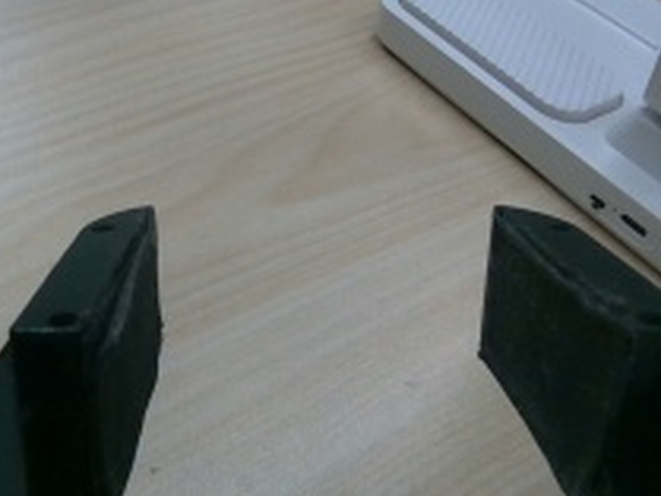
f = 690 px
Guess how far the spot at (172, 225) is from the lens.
Approximately 0.202 meters.
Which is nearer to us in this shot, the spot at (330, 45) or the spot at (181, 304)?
The spot at (181, 304).
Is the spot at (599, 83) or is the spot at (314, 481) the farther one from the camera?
The spot at (599, 83).
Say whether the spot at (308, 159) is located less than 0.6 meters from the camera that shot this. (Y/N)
Y.
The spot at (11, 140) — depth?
Approximately 0.215 meters.
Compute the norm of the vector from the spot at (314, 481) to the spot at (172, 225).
Approximately 0.086 meters.
